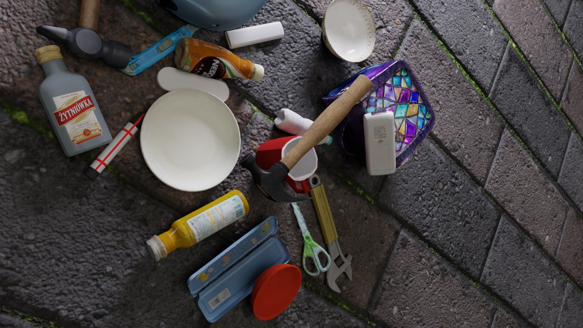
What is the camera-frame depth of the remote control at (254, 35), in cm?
83.4
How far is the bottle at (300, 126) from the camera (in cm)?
87.7
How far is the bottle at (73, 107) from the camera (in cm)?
63.7
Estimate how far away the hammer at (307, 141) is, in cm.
77.1
